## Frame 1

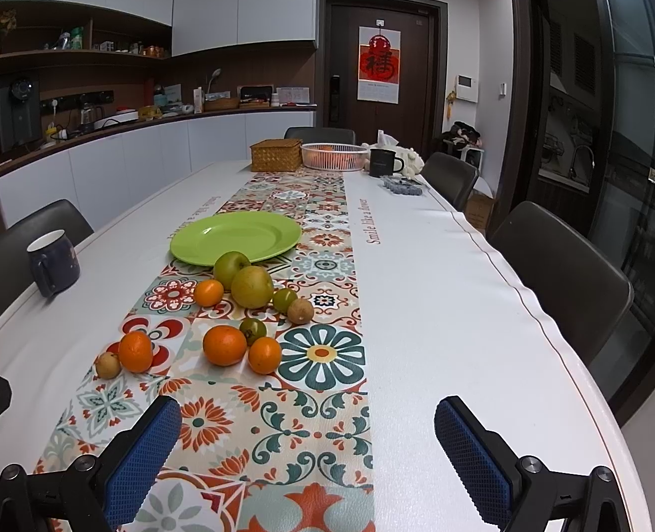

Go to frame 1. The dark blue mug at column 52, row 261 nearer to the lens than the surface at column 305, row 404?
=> no
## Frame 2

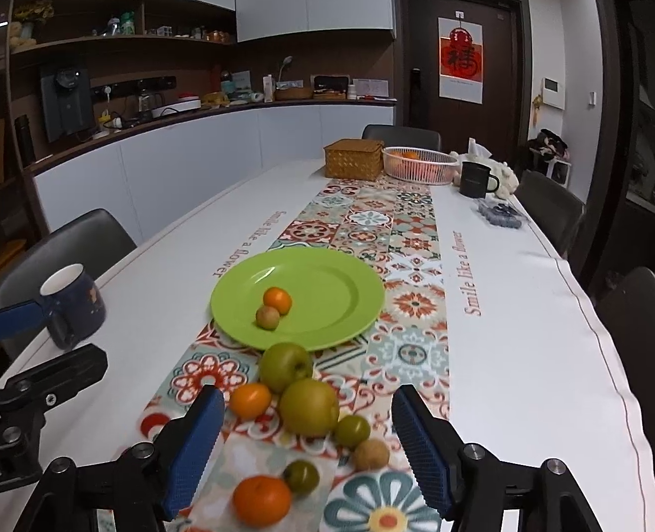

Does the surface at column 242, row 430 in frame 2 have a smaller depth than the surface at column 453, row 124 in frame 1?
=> yes
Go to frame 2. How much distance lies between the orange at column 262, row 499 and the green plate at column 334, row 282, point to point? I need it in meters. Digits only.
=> 0.310
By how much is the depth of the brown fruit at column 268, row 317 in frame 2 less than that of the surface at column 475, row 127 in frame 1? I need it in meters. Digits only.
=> 1.798
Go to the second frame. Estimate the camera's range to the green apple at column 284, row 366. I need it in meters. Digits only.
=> 0.258
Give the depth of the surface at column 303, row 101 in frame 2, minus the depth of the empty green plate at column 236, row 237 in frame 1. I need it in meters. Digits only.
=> 1.323
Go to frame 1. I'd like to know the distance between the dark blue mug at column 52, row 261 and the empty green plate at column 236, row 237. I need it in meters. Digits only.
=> 0.331
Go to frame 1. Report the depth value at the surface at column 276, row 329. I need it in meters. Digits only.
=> 0.331
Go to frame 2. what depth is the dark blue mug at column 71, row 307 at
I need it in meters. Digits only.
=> 0.306
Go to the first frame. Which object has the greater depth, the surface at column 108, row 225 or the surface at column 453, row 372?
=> surface at column 108, row 225
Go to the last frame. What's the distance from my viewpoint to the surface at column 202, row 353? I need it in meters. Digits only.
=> 0.324
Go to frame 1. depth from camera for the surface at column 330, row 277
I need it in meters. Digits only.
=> 0.432
